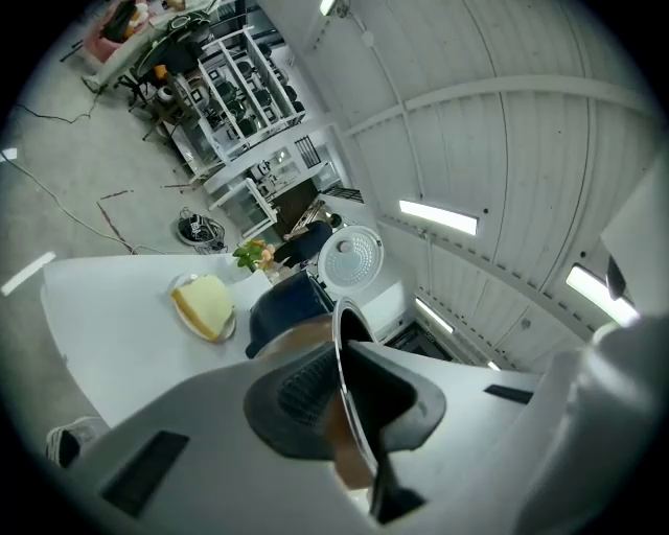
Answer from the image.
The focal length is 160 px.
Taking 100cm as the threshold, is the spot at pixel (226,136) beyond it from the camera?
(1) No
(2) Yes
2
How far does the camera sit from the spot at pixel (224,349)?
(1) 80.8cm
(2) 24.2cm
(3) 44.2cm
2
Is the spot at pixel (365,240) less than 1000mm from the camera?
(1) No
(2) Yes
2
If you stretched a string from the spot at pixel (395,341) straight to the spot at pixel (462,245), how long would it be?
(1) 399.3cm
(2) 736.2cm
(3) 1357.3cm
1
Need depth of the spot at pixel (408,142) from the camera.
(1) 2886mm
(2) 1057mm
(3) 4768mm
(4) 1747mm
4
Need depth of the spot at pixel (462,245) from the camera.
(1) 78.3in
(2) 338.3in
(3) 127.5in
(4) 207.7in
1
